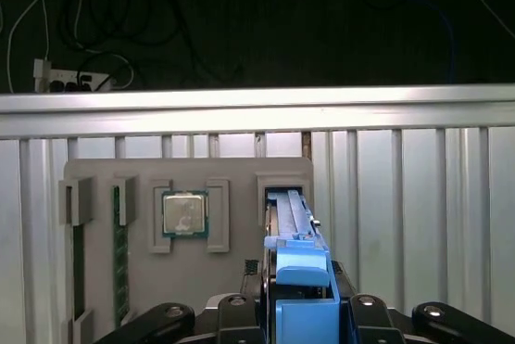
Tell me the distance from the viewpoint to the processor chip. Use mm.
292 millimetres.

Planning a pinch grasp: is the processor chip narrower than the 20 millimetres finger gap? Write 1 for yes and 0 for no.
0

